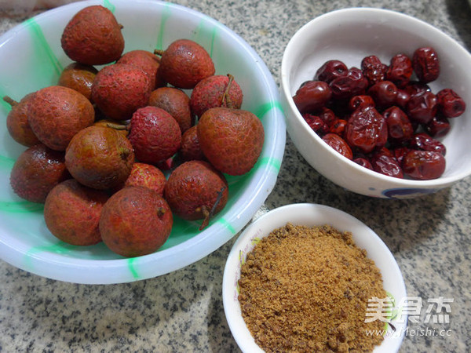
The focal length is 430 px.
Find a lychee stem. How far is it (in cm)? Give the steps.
Position in the image: (213, 209)
Opposite edges: (199, 229), (224, 187)
Size in pixels = sqrt((224 - 199)^2 + (229 - 187)^2) = 49 px
Actual size ≈ 2.1 cm
Depth = focal length * actual size / size in pixels = 430 * 2.1 / 49 = 18.4 cm
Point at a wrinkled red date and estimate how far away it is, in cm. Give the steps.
Position in the image: (366, 129)
Opposite edges: (365, 152), (366, 106)
Size in pixels = sqrt((366 - 365)^2 + (152 - 106)^2) = 46 px
Actual size ≈ 2.3 cm
Depth = focal length * actual size / size in pixels = 430 * 2.3 / 46 = 21.5 cm
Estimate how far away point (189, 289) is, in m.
0.203
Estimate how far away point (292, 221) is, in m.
0.202
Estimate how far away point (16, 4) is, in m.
0.261
